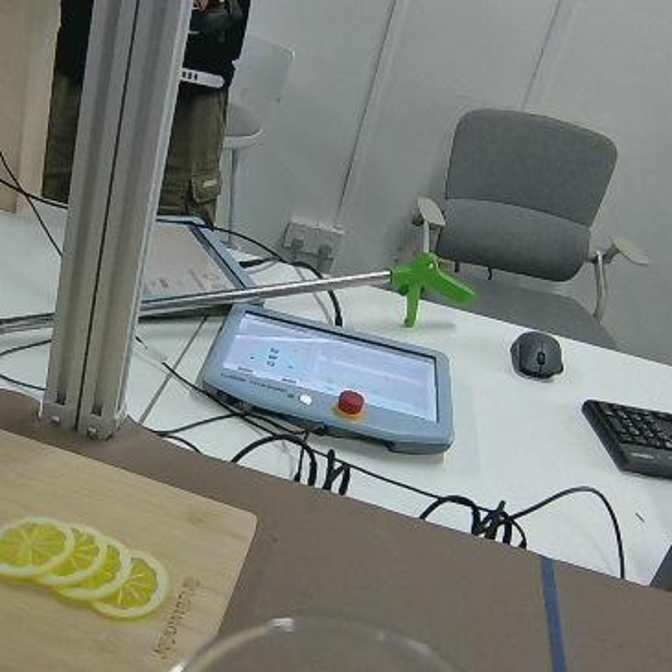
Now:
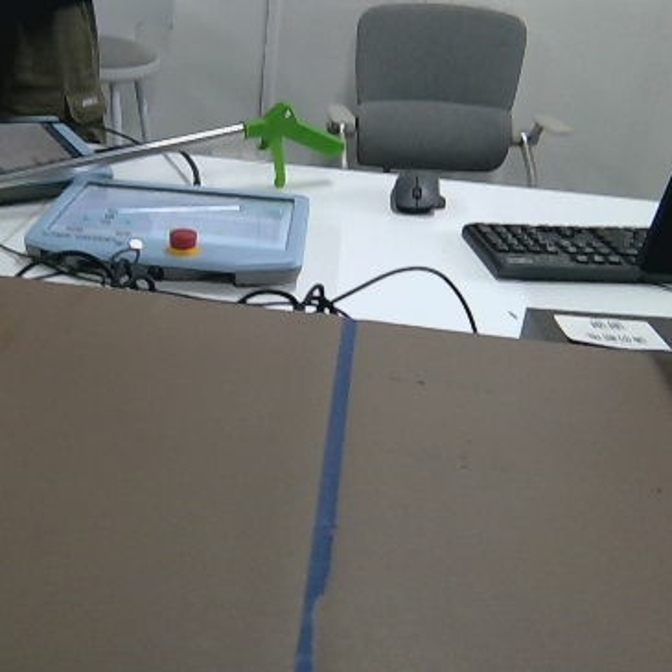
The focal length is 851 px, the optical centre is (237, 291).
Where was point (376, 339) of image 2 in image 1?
[573, 586]
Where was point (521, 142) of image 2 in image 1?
[596, 259]
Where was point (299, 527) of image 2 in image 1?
out of view
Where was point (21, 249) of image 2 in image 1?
[192, 380]
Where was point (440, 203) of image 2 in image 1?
[560, 369]
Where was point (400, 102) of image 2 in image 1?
[486, 204]
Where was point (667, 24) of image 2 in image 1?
out of view
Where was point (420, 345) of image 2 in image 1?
[610, 598]
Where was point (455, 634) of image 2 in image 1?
out of view
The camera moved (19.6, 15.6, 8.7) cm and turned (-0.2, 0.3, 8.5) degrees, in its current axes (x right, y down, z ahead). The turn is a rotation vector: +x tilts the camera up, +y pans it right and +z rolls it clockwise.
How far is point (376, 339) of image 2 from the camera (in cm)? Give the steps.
Match in image 1: (573, 586)
Lens distortion: small
With the camera's turn undone = (573, 586) rotated by (0.2, -0.3, -8.5) degrees = (607, 530)
Disparity in x = 607 - 376 = 231 px
Pixels from centre = 607 - 237 = 370 px
Depth = (focal length * move right - pixels from centre * move ahead) / disparity = (851 * 19.6 - 370 * 8.7) / 231 = (16679.6 - 3219) / 231 = 13460.6 / 231 = 58.3 cm
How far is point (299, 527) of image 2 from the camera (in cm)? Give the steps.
Match in image 1: out of view, so can't triangulate
Depth ~ 41.3 cm
